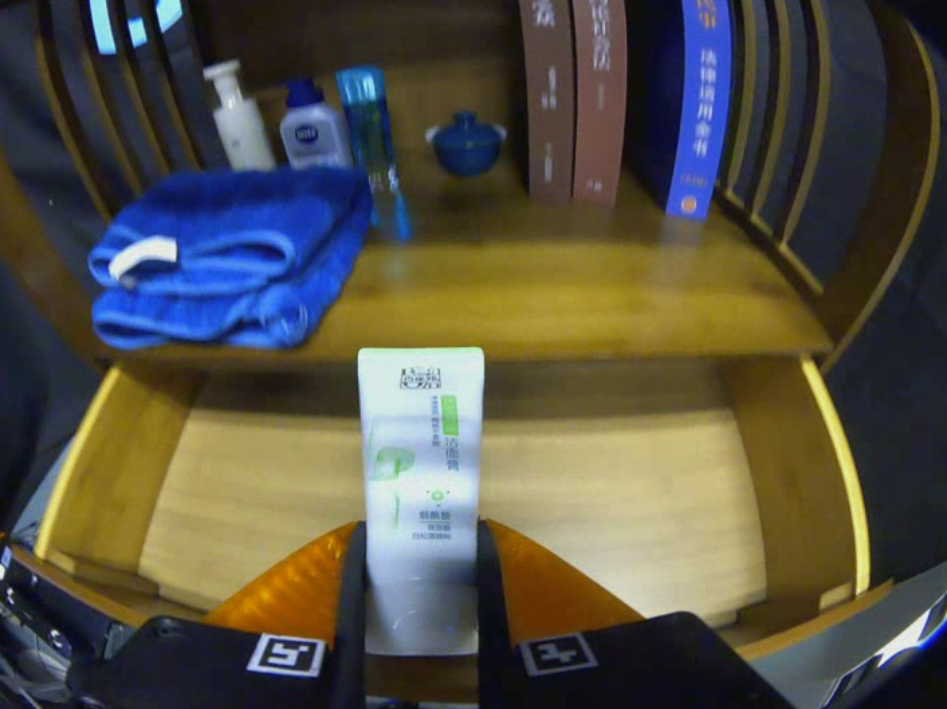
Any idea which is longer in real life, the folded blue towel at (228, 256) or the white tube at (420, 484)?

The folded blue towel.

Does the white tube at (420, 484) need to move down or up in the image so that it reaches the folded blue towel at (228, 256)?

Up.

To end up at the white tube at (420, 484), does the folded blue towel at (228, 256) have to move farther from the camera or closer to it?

Closer.

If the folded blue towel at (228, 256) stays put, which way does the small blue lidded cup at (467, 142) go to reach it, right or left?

Left.

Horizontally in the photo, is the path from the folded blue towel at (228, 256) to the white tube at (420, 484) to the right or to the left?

Right.

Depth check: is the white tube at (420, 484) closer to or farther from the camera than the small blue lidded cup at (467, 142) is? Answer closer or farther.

Closer.

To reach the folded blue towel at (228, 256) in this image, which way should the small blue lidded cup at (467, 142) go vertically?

Down.

